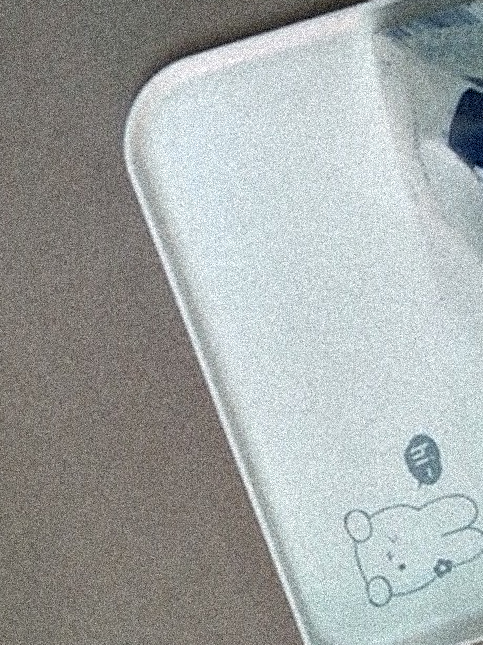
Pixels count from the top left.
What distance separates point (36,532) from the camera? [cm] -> Depth: 37.5 cm.
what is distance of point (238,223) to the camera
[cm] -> That's 32.1 cm.
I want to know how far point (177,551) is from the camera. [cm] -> Approximately 38.5 cm.
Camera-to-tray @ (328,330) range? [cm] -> It's 34.3 cm away.
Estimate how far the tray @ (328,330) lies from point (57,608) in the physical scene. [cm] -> About 18.5 cm, straight-line.
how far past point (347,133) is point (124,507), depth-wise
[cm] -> 6.4 cm.
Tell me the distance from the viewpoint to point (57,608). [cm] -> The camera is 39.3 cm from point (57,608).
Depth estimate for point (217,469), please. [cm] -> Maybe 36.8 cm.
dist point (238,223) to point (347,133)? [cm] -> I get 5.5 cm.
